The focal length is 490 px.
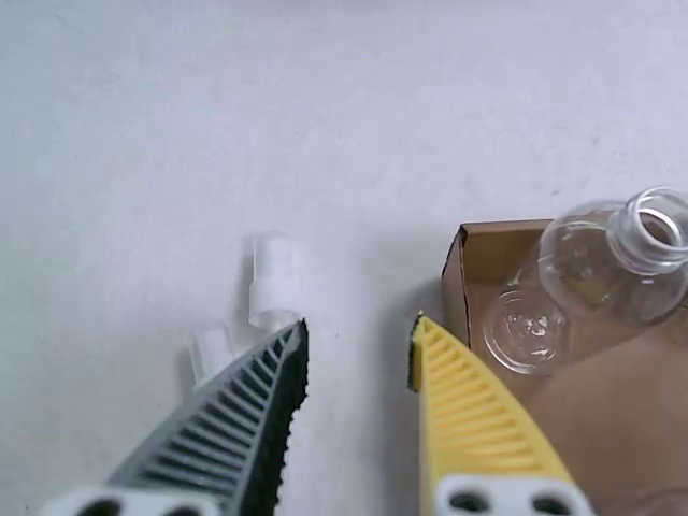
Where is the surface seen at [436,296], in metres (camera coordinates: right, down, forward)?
(0.049, 0.020, 0.226)

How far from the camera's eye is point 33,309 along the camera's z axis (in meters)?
0.23

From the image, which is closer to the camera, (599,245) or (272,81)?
(599,245)

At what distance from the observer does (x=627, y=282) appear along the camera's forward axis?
131 mm

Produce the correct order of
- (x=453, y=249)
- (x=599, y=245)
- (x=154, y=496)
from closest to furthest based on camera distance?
(x=154, y=496)
(x=599, y=245)
(x=453, y=249)

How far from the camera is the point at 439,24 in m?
0.28

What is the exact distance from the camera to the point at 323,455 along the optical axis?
202 millimetres

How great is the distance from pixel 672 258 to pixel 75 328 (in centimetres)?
22.8

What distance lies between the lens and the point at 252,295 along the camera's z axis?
0.689 ft

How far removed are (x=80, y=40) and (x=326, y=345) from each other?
240 mm

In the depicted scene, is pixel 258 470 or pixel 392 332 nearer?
pixel 258 470

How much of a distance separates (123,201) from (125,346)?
7.5 cm

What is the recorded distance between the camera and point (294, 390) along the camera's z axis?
117 millimetres

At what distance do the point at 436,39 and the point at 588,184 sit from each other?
0.12m

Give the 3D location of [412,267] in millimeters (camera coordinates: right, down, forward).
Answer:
(38, 7, 232)

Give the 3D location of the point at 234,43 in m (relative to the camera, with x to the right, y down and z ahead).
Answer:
(-0.057, -0.123, 0.288)

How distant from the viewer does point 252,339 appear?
220mm

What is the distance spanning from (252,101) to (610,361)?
0.22m

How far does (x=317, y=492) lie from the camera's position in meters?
0.20

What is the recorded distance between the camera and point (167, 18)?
29.9 cm

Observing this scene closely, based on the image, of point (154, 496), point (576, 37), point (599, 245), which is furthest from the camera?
point (576, 37)

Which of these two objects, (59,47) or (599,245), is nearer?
(599,245)

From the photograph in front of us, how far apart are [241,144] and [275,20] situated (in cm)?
8.9
